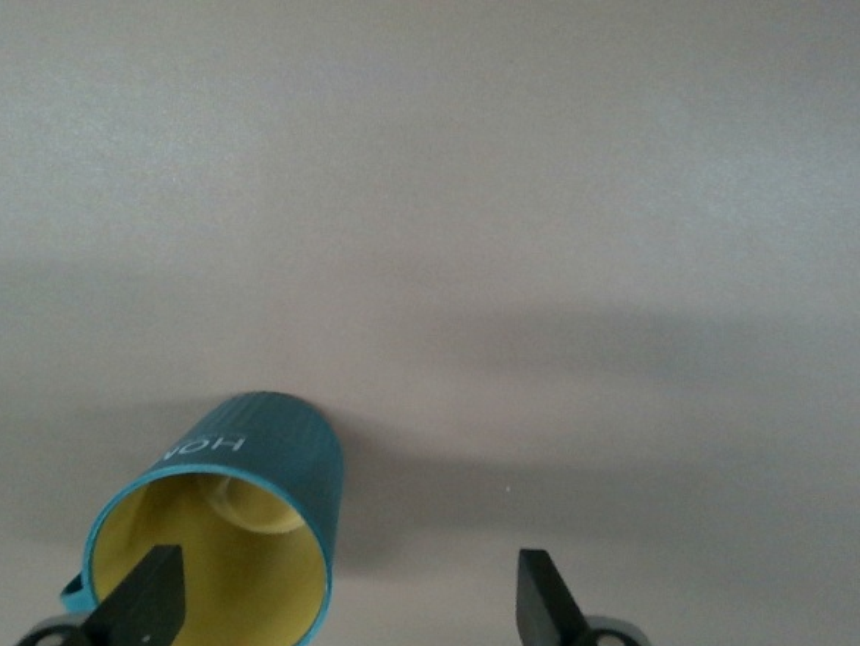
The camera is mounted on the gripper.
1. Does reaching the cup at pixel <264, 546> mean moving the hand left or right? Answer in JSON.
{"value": "left"}
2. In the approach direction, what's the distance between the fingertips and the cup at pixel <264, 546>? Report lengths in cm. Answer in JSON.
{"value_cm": 10.8}
